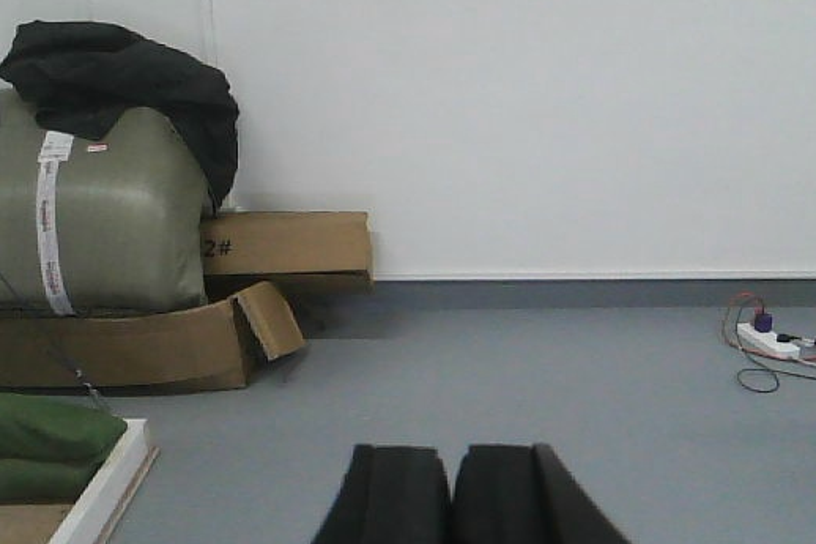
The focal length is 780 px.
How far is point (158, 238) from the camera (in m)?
1.942
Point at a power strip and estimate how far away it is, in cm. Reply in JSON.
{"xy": [752, 336], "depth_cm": 234.0}
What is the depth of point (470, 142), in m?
2.406
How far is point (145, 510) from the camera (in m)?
1.600
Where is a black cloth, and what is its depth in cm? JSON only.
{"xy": [82, 71], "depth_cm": 201.9}
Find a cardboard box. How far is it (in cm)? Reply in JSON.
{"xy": [317, 253], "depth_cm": 222.4}
